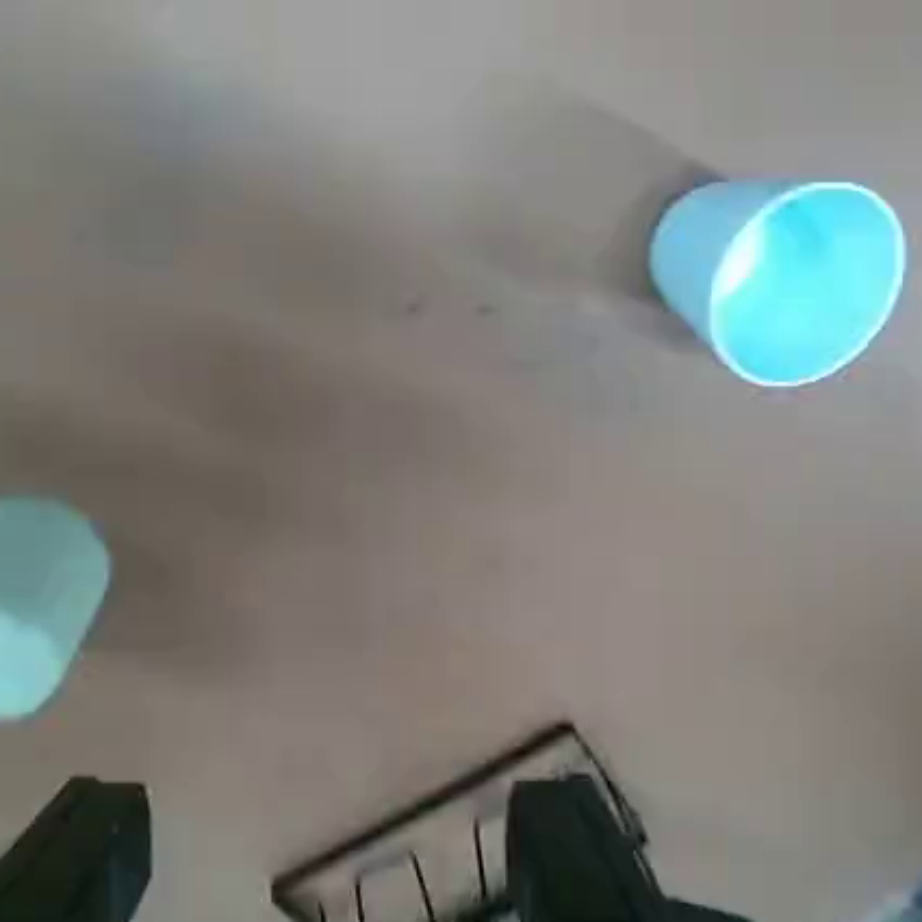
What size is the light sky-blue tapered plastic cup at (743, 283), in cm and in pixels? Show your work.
Physical span ≈ 9.4 cm
Opposite edges: (656, 283), (901, 283)
Span in pixels = 901 - 656 = 245 px
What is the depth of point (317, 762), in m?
0.50
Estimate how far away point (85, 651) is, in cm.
44.0
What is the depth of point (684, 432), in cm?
42.9
